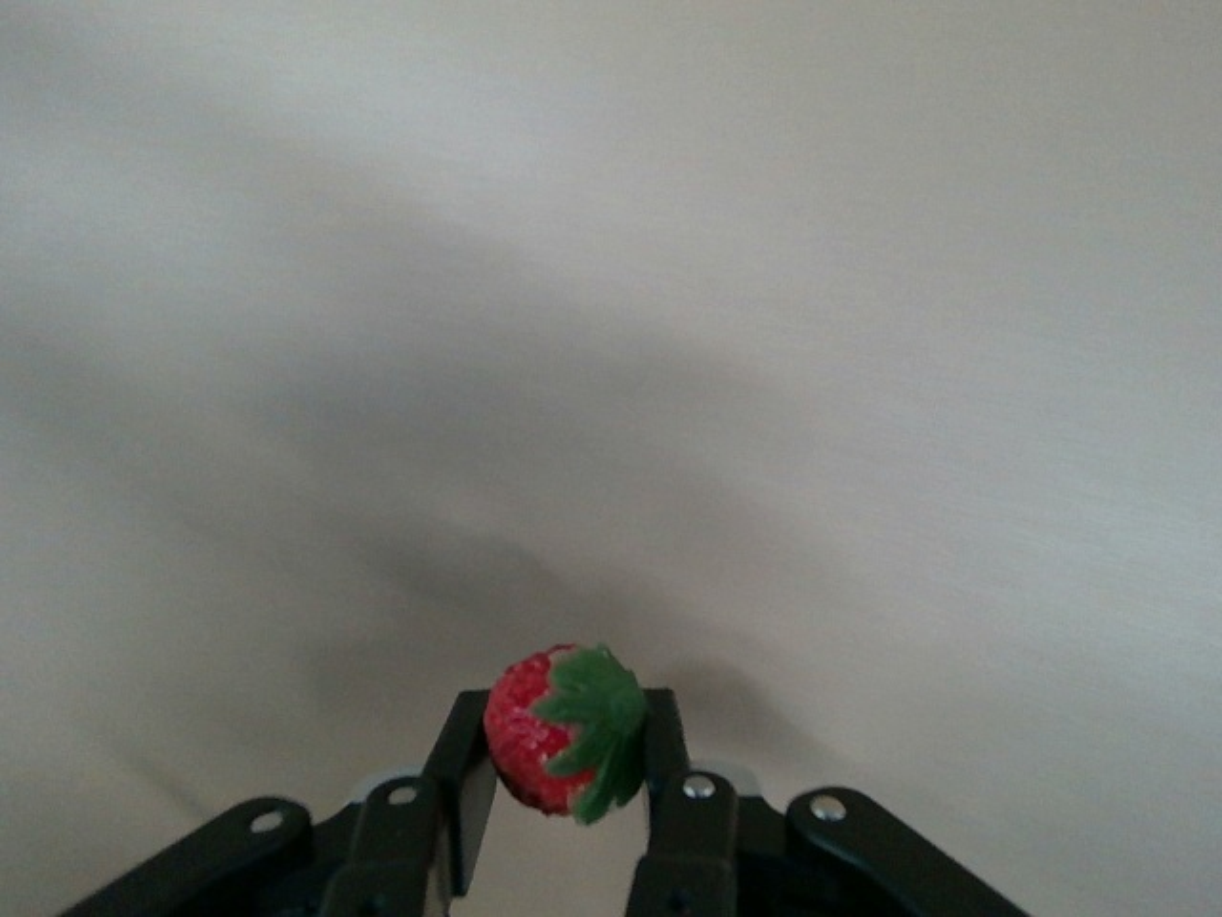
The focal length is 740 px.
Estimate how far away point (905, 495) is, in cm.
18.1
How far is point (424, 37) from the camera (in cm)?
21.3
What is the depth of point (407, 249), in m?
0.214
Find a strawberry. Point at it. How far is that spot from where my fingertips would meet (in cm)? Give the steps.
Where the fingertips would meet: at (567, 730), depth ≈ 16.4 cm
Strawberry: at (566, 707), depth ≈ 13.8 cm
Ahead = object depth - fingertip depth = 13.8 - 16.4 = -2.6 cm
Right of the fingertips ≈ 0.2 cm
Down from the fingertips ≈ -1.4 cm
Total distance = sqrt(ahead^2 + right^2 + down^2) = sqrt((-2.6)^2 + 0.2^2 + (-1.4)^2) = 3.0 cm
